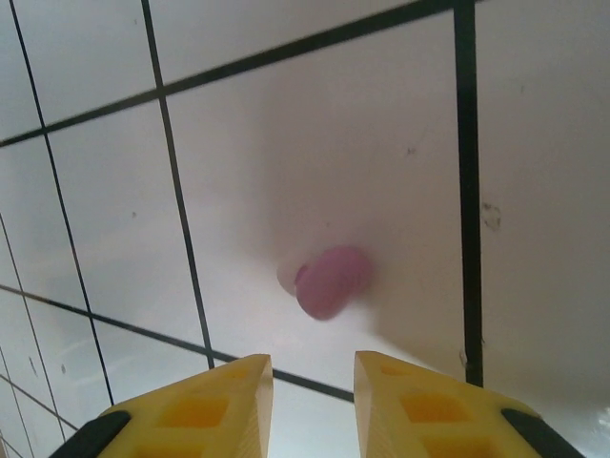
distance from fingertips to the loose pink earbud: 1 inch.
